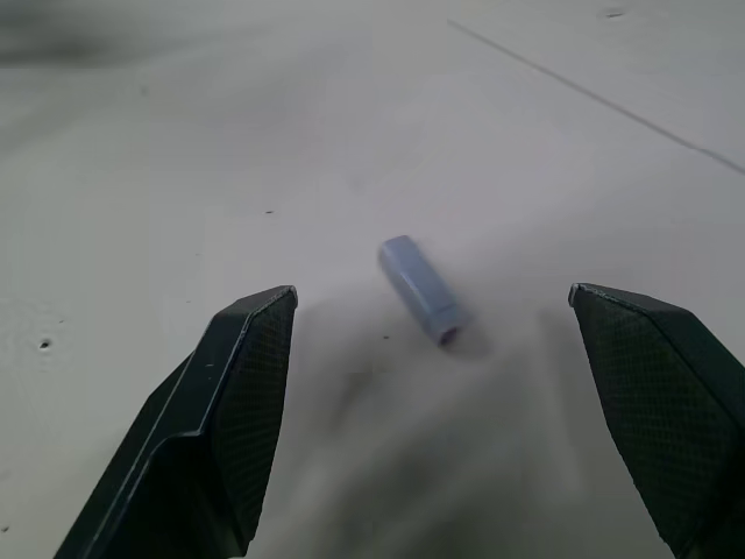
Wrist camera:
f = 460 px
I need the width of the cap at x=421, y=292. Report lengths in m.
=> approx. 0.012 m
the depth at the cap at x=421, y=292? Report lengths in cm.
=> approx. 12.2 cm
